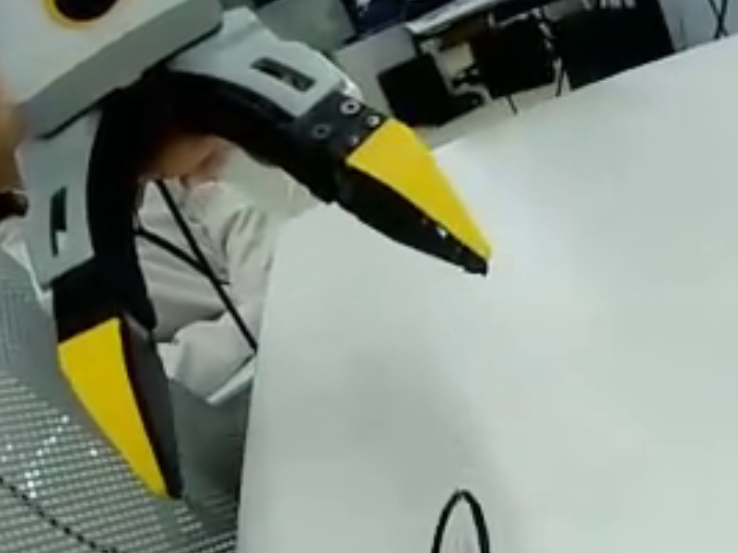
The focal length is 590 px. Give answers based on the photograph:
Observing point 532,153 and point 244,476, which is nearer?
point 244,476

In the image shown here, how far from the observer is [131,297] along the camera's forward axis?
157 millimetres

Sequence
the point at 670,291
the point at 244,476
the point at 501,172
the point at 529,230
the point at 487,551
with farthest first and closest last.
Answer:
the point at 501,172 → the point at 529,230 → the point at 244,476 → the point at 670,291 → the point at 487,551

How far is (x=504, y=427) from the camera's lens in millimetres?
190

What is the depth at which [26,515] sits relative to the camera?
0.546 ft

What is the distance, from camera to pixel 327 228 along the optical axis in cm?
45.9

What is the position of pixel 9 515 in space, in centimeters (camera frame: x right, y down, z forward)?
(-12.7, 7.7, 16.1)

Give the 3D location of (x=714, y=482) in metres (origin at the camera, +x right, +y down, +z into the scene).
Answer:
(0.092, 0.055, 0.130)

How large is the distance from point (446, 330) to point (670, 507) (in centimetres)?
13.9

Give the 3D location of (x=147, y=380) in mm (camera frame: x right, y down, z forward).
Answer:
(-58, 26, 142)

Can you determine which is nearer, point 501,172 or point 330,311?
point 330,311

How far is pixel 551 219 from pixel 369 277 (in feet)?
0.364

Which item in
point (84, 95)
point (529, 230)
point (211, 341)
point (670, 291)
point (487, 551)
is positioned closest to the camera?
point (487, 551)

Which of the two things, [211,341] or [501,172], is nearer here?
[501,172]

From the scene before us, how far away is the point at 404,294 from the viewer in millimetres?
307

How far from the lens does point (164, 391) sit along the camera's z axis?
153 mm

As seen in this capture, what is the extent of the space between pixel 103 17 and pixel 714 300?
23.0 centimetres

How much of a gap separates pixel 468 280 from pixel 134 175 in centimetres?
16.5

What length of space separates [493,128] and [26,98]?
41.5 centimetres

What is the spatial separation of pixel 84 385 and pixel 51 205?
6.3 centimetres

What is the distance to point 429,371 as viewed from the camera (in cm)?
23.9

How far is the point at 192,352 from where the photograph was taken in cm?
67.7

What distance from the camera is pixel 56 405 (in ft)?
0.688
